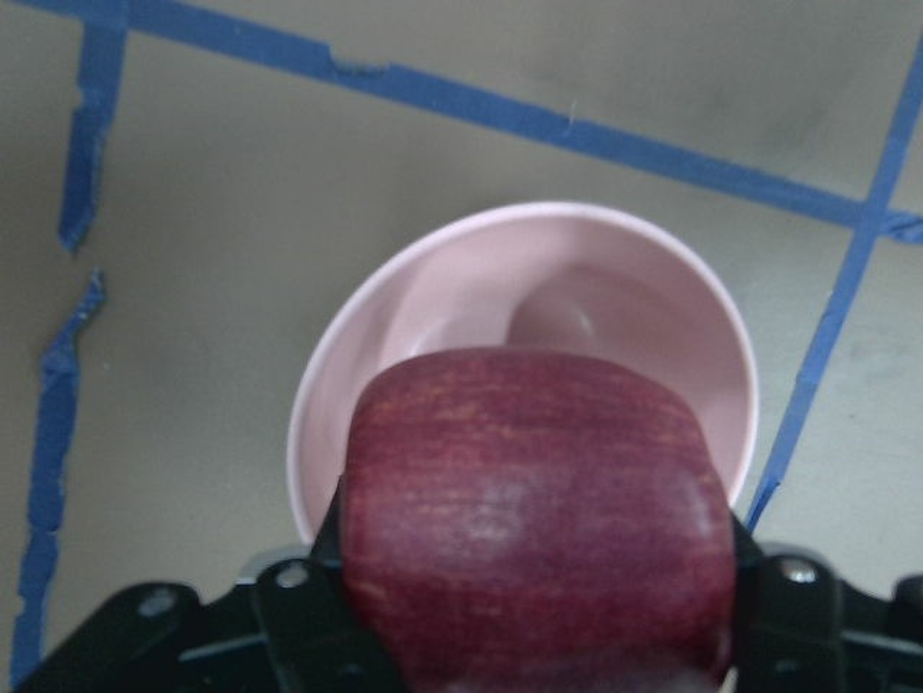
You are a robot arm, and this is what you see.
### Under 3 cm from my fingertips to the apple at pixel (537,545)?
No.

